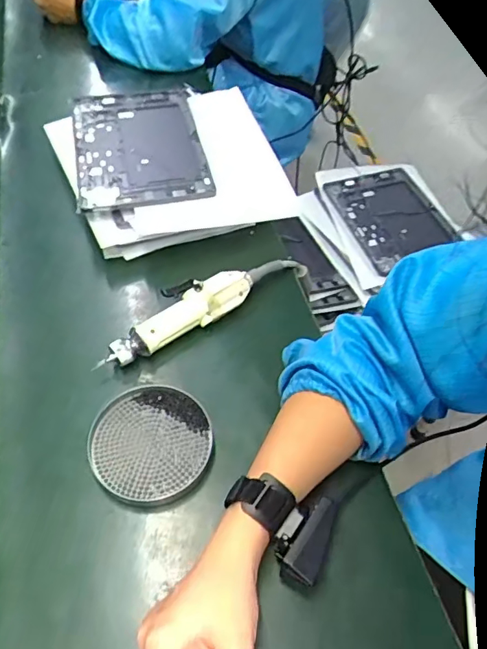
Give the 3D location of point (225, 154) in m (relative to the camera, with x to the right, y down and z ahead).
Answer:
(-0.029, -0.274, 0.819)

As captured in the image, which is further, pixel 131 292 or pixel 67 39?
pixel 67 39

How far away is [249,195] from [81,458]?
0.573 meters

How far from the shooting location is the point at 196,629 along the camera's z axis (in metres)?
0.340

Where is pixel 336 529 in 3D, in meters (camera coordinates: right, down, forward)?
(0.082, 0.180, 0.447)

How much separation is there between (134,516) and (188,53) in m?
0.775

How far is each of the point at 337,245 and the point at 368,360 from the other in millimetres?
431

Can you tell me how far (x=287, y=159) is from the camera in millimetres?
1247

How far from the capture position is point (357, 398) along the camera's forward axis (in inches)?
16.98

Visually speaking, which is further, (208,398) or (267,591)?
(208,398)

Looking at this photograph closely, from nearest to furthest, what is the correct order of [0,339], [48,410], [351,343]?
[351,343] → [48,410] → [0,339]

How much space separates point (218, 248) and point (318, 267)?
0.234 meters

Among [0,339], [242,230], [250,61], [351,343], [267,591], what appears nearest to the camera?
[267,591]

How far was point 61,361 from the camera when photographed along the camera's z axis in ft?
1.827

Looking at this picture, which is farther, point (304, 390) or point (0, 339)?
point (0, 339)

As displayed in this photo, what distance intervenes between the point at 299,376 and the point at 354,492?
0.116 metres

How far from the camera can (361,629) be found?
41.8 centimetres

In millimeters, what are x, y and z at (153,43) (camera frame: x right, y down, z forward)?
(-150, -472, 851)

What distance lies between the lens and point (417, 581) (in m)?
0.446

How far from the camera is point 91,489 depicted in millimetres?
456

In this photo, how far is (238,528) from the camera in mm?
403

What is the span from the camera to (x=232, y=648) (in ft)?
1.103

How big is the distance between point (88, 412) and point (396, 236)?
602mm
